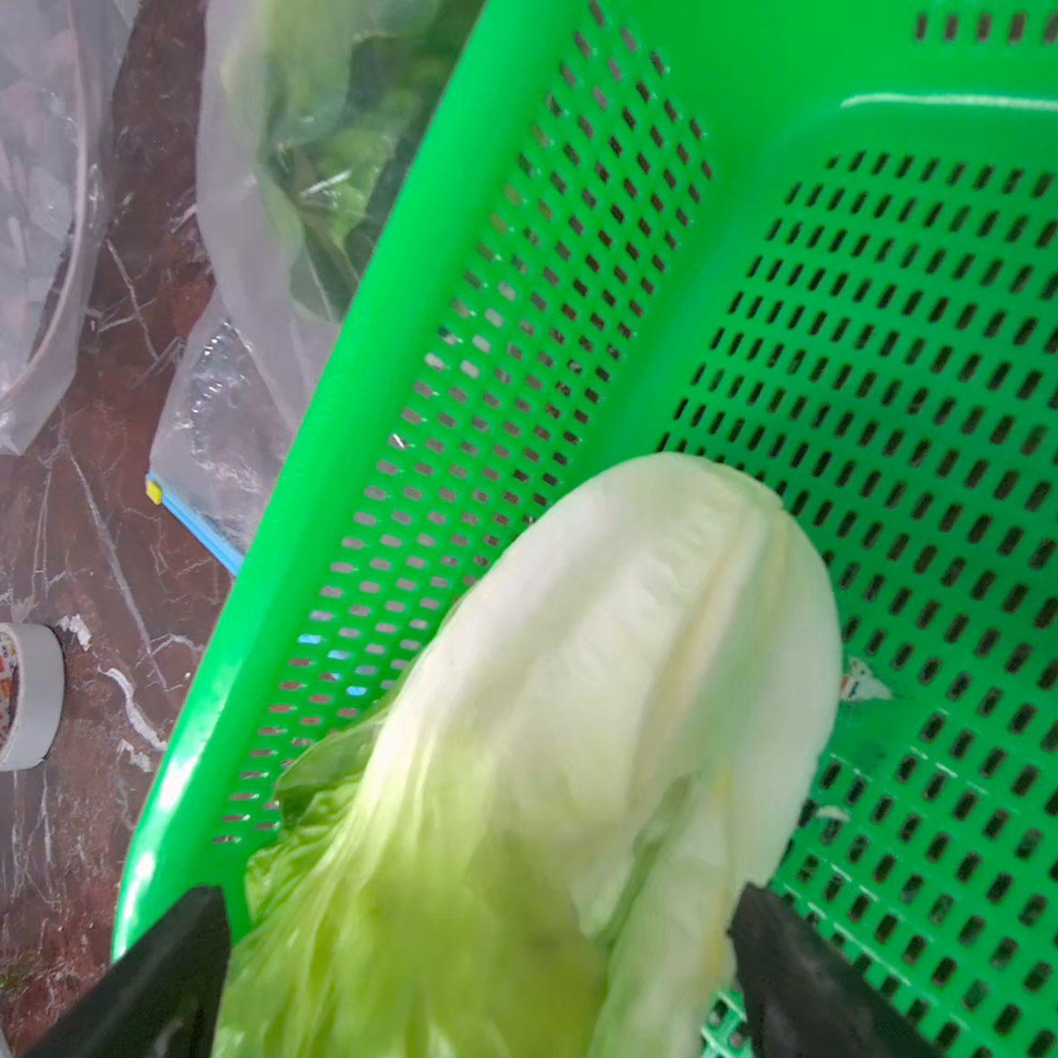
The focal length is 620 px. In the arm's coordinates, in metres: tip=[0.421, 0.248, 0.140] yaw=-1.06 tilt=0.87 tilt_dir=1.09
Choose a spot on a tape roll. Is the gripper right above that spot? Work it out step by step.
Tape roll: pixel (33, 691)
Where the gripper would land: (681, 818)
Offset right in the picture ≈ -0.406 m
Offset up in the picture ≈ 0.041 m
Picture right, in the arm's axes = (cos(yaw), sin(yaw)) = (cos(-1.06), sin(-1.06)) = (0.489, -0.872)
Picture up, in the arm's axes = (-sin(yaw), cos(yaw)) = (0.872, 0.489)
Move = offset right * picture right + offset up * picture up = -0.406 * (0.489, -0.872) + 0.041 * (0.872, 0.489) = (-0.163, 0.374) m
New position = tip + move = (0.421, 0.248) + (-0.163, 0.374) = (0.258, 0.622) m
Distance to move = sqrt((-0.163)^2 + 0.374^2) = 0.408 m
Lined up (within 0.02 m)? 0.408 >= 0.02, so no
